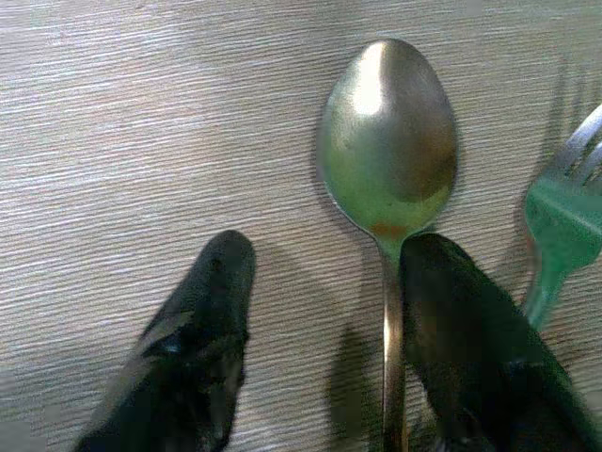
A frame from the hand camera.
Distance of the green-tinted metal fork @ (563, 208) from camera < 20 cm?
yes
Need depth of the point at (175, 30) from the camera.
It's 12.2 cm away.
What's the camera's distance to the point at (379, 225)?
That's 11.3 cm.
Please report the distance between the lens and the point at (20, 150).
Roughly 10.7 cm.
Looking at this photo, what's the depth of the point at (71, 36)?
Around 12.0 cm.
